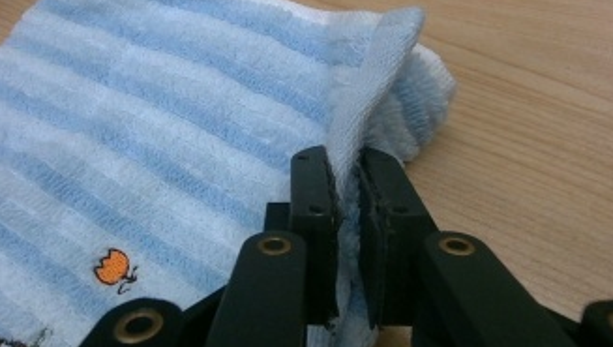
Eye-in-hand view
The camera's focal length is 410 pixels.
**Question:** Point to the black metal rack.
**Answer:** I can't tell, because I don't see any black metal rack.

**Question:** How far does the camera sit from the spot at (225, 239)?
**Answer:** about 8.9 cm

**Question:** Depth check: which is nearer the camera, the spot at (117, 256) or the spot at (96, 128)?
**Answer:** the spot at (117, 256)

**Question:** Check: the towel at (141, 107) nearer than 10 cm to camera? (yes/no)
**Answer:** no

